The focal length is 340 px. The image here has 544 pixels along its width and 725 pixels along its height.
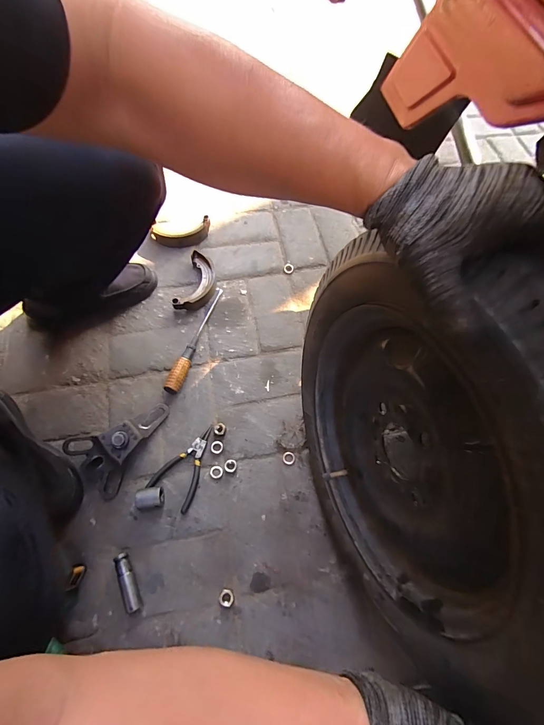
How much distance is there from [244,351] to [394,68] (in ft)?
1.567

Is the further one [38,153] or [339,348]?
[339,348]

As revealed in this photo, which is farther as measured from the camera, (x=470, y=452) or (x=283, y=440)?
(x=283, y=440)

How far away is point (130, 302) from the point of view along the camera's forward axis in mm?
707

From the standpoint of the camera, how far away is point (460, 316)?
212mm

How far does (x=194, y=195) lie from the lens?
830 mm

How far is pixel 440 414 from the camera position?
317 millimetres

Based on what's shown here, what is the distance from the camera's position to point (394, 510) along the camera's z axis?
39.6 centimetres

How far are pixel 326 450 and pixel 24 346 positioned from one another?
0.618 metres

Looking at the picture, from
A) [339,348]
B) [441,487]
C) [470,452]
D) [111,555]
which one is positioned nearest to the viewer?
[470,452]

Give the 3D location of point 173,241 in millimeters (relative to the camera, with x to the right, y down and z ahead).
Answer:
(-221, -273, 772)

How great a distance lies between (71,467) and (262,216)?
0.674 meters

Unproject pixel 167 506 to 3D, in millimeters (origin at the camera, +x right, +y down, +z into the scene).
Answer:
(-172, 237, 564)

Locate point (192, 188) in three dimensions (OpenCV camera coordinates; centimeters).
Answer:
(-19.1, -41.6, 82.2)

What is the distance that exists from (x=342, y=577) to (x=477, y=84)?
60.0 cm

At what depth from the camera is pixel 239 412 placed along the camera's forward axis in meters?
0.638

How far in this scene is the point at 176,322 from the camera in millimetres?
714

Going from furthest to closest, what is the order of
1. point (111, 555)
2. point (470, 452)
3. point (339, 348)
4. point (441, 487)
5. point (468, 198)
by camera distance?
point (111, 555) > point (339, 348) > point (441, 487) > point (470, 452) > point (468, 198)

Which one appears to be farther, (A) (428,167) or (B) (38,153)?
(B) (38,153)

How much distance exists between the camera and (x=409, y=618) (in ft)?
1.174

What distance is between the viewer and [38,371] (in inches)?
25.90

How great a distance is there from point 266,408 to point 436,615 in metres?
0.389

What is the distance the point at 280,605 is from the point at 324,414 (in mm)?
293
